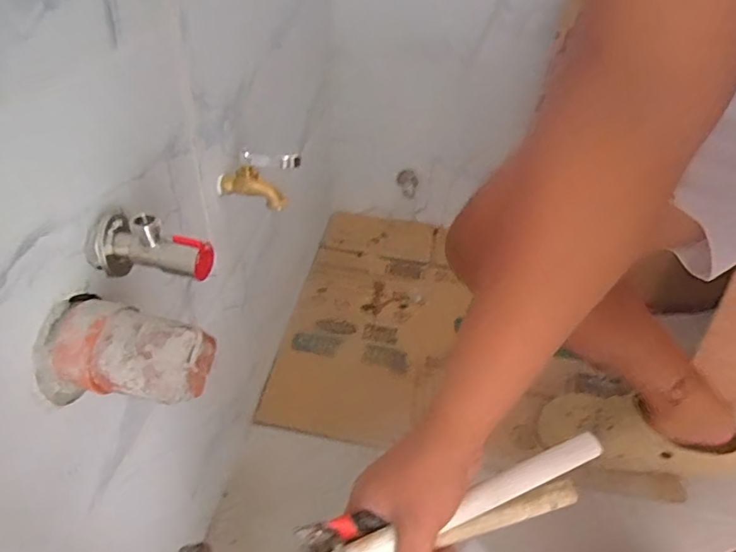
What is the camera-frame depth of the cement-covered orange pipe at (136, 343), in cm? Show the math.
Edges: (42, 343), (206, 382)
Physical size across the view ~ 11.5 cm
Size in the image = sqrt((206 - 42)**2 + (382 - 343)**2) = 169 px
Focal length ~ 490 px
Distance = focal length * physical size / size in the image = 490 * 11.5 / 169 = 33.3 cm
